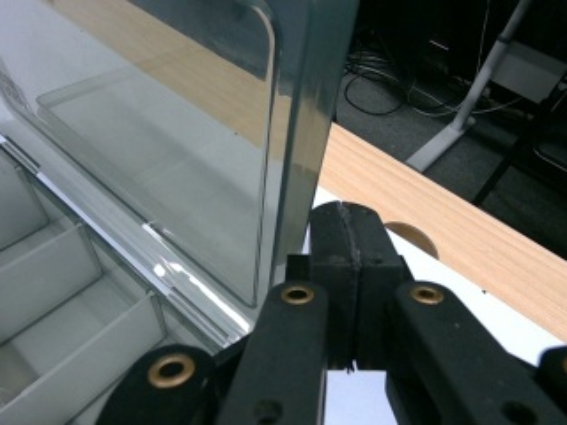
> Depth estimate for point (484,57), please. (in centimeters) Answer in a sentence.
Point (484,57) lies at roughly 142.4cm from the camera.
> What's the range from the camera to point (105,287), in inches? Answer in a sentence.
From the lens, point (105,287) is about 7.8in away.
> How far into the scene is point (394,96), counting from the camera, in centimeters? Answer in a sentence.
Along the camera's viewing axis, point (394,96) is 163.3cm out.
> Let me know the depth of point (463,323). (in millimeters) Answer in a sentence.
From the viewpoint of this photo, point (463,323) is 61mm away.
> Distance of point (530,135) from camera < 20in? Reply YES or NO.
NO
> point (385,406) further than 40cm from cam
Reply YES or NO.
NO
